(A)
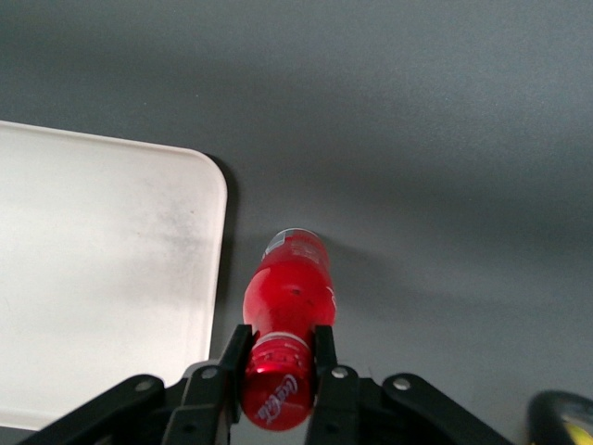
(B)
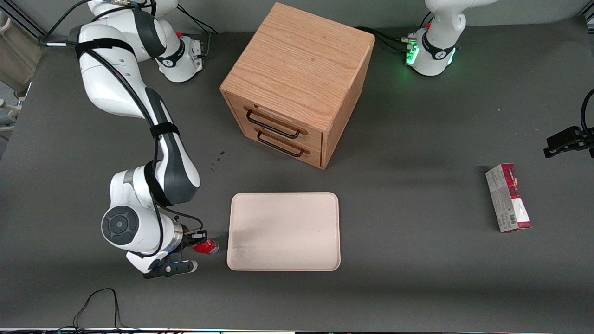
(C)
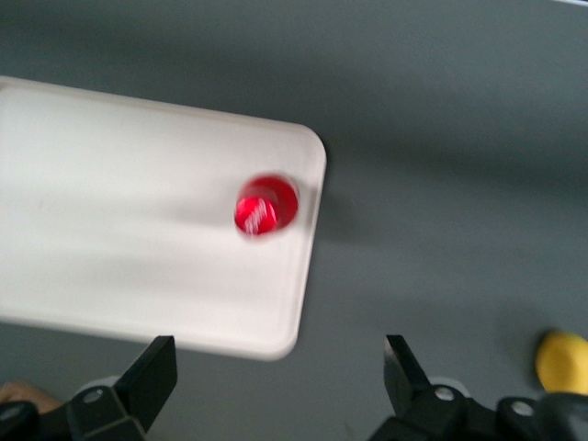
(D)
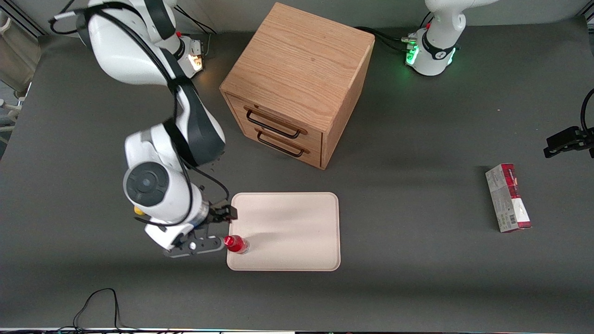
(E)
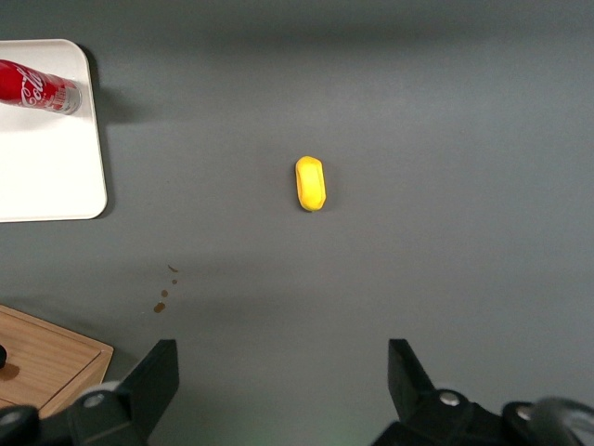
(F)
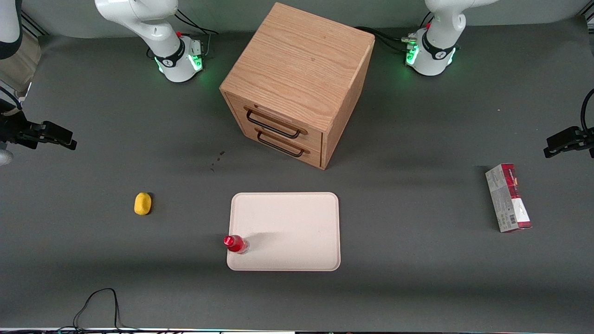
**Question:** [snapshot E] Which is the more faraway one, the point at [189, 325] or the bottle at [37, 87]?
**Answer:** the point at [189, 325]

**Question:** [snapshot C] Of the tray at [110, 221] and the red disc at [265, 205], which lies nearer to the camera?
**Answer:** the red disc

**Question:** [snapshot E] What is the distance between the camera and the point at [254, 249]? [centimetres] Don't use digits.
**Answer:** fifty-nine centimetres

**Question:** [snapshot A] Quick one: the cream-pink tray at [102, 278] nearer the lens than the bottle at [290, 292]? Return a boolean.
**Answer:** false

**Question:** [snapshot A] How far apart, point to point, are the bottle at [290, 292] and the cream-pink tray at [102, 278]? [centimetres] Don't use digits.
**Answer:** twenty-two centimetres

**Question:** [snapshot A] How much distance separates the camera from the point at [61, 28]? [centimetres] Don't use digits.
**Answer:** twenty-eight centimetres

